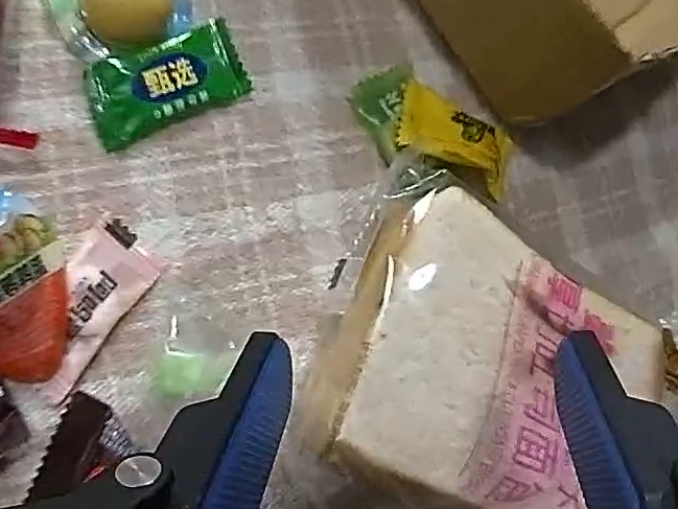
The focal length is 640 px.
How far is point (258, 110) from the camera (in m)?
0.185
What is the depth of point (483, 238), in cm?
17.5
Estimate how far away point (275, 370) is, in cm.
10.6
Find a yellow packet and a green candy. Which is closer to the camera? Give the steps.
Yellow packet: pixel (447, 134), depth ≈ 20.2 cm
Green candy: pixel (157, 87), depth ≈ 16.4 cm
Compare the depths: 16.4 < 20.2
Answer: green candy
